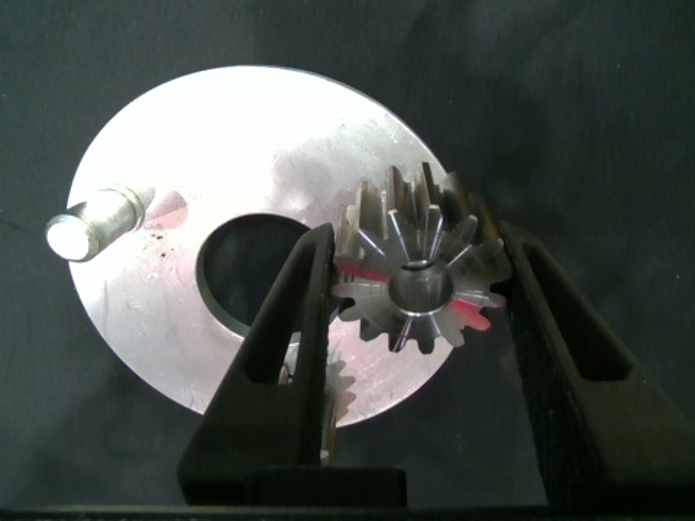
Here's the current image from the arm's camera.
Work out which of pixel x=591, y=178 and pixel x=193, y=445 is closer to the camera. Return JSON.
Answer: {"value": "pixel x=193, y=445"}
Work out which of pixel x=330, y=103 and pixel x=626, y=416 is closer to the camera. Return JSON.
Answer: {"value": "pixel x=626, y=416"}
Range to pixel x=529, y=62? [meters] Return JSON.
Answer: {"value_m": 0.131}
Say whether pixel x=575, y=23 is located less than 0.26 m from the camera that shot this. Return JSON.
Answer: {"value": true}
